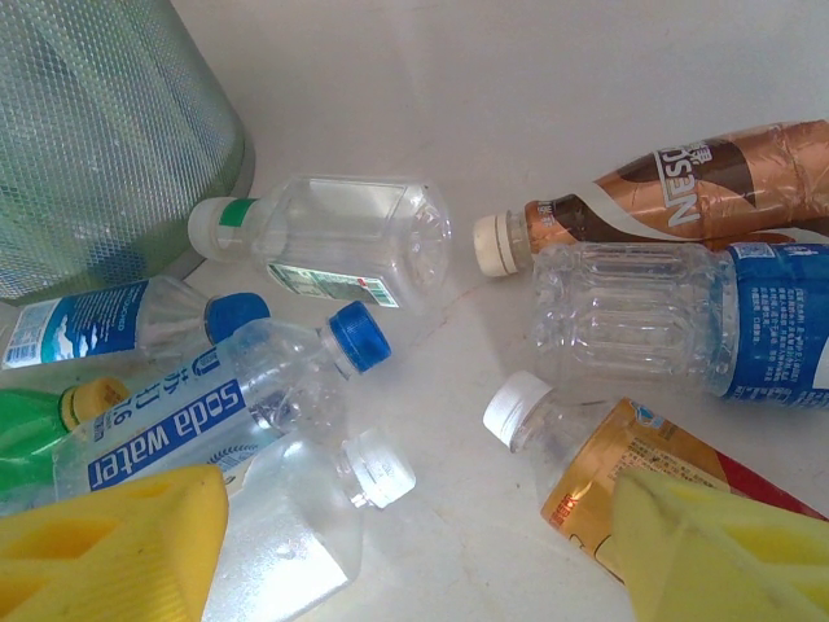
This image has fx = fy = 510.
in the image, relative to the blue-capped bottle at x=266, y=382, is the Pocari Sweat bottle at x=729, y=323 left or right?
right
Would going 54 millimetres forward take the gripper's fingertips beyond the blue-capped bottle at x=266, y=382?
no
